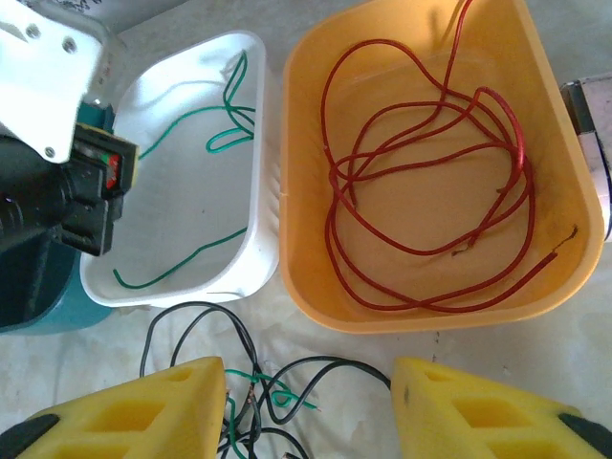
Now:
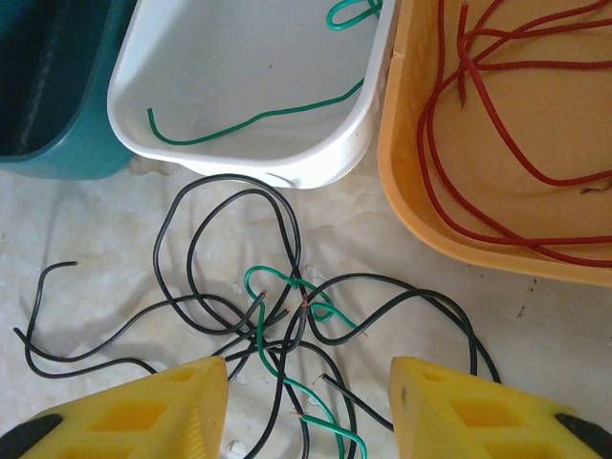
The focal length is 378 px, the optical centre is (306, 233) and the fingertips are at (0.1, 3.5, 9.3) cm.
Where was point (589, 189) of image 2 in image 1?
[456, 252]
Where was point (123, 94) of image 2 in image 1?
[92, 265]
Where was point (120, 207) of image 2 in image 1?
[113, 345]
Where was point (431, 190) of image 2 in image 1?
[343, 280]
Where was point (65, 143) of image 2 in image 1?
[63, 302]
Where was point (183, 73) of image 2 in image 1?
[139, 234]
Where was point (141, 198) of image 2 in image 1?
[129, 333]
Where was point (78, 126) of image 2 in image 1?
[71, 288]
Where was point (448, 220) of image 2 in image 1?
[360, 301]
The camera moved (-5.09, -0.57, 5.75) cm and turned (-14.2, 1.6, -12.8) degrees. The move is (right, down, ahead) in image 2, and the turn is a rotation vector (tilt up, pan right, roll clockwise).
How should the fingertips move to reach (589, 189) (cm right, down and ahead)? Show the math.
Match in image 1: (456, 252)
Lens distortion: small
Corrected for the turn = (456, 252) rotated by (14.2, -1.6, 12.8) degrees = (448, 190)
Shift in x = 448 - 589 = -141 px
Pixels from centre = 448 - 306 = 142 px
Depth = (focal length * move right - pixels from centre * move ahead) / shift = (378 * (-5.09) - 142 * 5.75) / (-141) = (-1924.02 - 816.5) / (-141) = -2740.52 / (-141) = 19.4 cm
Right of the camera ~ 14.8 cm
Down from the camera ~ -2.3 cm
Offset = (right, down, depth) - fingertips = (14.8, -2.3, 19.4) - (0.1, 3.5, 9.3) = (14.7, -5.8, 10.1) cm
Between the fingers? no
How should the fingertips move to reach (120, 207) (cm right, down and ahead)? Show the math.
Match in image 1: (113, 345)
Lens distortion: small
Corrected for the turn = (113, 345) rotated by (14.2, -1.6, 12.8) degrees = (96, 204)
Shift in x = 96 - 120 = -24 px
Pixels from centre = 96 - 306 = -210 px
Depth = (focal length * move right - pixels from centre * move ahead) / shift = (378 * (-5.09) - (-210) * 5.75) / (-24) = (-1924.02 - (-1207.5)) / (-24) = -716.52 / (-24) = 29.9 cm
Right of the camera = (x - centre x) * depth / focal length = (120 - 306) * 29.9 / 378 = -14.7 cm
Down from the camera = (y - centre y) * depth / focal length = (207 - 233) * 29.9 / 378 = -2.1 cm
Offset = (right, down, depth) - fingertips = (-14.7, -2.1, 29.9) - (0.1, 3.5, 9.3) = (-14.8, -5.6, 20.6) cm
Between the fingers? no
